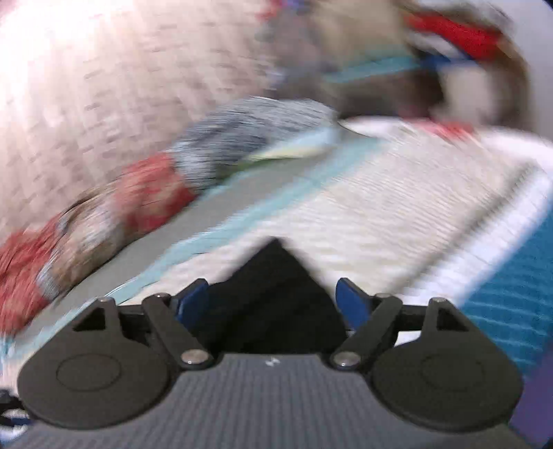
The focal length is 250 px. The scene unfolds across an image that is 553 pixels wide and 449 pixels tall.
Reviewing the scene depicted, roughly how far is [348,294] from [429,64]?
60.8 cm

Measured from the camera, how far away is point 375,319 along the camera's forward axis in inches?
2.91

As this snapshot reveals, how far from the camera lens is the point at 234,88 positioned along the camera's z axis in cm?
131.9

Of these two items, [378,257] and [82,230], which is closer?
[378,257]

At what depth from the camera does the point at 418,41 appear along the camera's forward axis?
410mm

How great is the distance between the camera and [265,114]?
799 millimetres

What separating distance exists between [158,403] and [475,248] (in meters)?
0.230

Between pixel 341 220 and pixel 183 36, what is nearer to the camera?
pixel 341 220

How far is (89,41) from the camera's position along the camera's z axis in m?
0.929

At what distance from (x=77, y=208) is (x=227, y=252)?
920mm

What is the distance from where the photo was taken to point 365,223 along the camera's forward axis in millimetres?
278

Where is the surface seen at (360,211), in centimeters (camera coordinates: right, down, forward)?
(10.8, -1.3, 30.3)

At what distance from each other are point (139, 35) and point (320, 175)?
1.390 metres

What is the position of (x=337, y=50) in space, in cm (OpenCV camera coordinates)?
(20.2, -53.3, 65.5)

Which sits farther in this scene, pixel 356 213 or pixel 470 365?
pixel 356 213

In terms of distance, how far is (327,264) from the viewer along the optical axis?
25.2cm

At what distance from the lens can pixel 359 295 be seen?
0.341 ft
